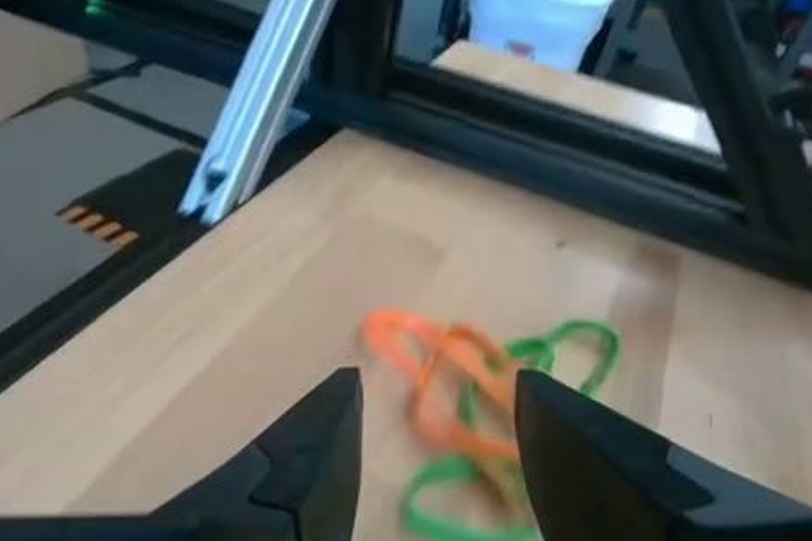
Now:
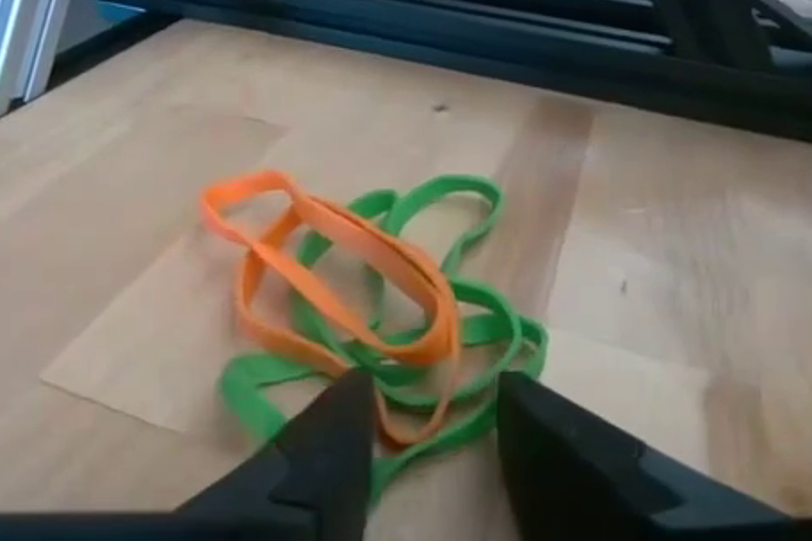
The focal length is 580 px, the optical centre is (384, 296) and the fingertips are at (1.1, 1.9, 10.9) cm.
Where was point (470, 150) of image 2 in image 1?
[586, 289]
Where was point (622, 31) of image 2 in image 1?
[705, 193]
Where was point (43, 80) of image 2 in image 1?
[254, 185]
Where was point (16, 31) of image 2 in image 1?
[251, 148]
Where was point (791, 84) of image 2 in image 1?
out of view
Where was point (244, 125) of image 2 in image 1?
[416, 245]
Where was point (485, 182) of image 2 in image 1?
[605, 325]
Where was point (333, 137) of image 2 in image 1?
[483, 265]
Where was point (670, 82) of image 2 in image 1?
[742, 246]
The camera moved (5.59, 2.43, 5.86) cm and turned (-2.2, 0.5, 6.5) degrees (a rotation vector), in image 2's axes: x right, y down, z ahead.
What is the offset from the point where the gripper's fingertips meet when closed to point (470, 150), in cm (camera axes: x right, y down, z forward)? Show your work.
Same point in image 1: (586, 289)
Lens distortion: small
Corrected for the turn = (586, 289) rotated by (2.2, -0.5, -6.5) degrees = (577, 244)
Parallax in x = 577 - 470 = 107 px
Pixels from centre = 577 - 384 = 193 px
Depth = (focal length * move right - pixels from centre * move ahead) / parallax = (580 * 5.59 - 193 * 5.86) / 107 = (3242.2 - 1130.98) / 107 = 2111.22 / 107 = 19.7 cm
Right of the camera = (x - centre x) * depth / focal length = (470 - 384) * 19.7 / 580 = 2.9 cm
Down from the camera = (y - centre y) * depth / focal length = (150 - 296) * 19.7 / 580 = -5.0 cm
Offset = (right, down, depth) - fingertips = (2.9, -5.0, 19.7) - (1.1, 1.9, 10.9) = (1.8, -6.9, 8.8) cm
If I closed now, would that point be between the fingertips? no
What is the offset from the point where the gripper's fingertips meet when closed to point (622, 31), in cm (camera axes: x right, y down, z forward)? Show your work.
Same point in image 1: (705, 193)
Lens distortion: small
Corrected for the turn = (705, 193) rotated by (2.2, -0.5, -6.5) degrees = (686, 135)
Parallax in y = 135 - 31 = 104 px
Pixels from centre = 135 - 296 = -161 px
Depth = (focal length * move down - pixels from centre * move ahead) / parallax = (580 * 2.43 - (-161) * 5.86) / 104 = (1409.4 - (-943.46)) / 104 = 2352.86 / 104 = 22.6 cm
Right of the camera ~ 9.4 cm
Down from the camera ~ -10.5 cm
Offset = (right, down, depth) - fingertips = (9.4, -10.5, 22.6) - (1.1, 1.9, 10.9) = (8.3, -12.4, 11.7) cm
If I closed now, would that point be between the fingertips? no
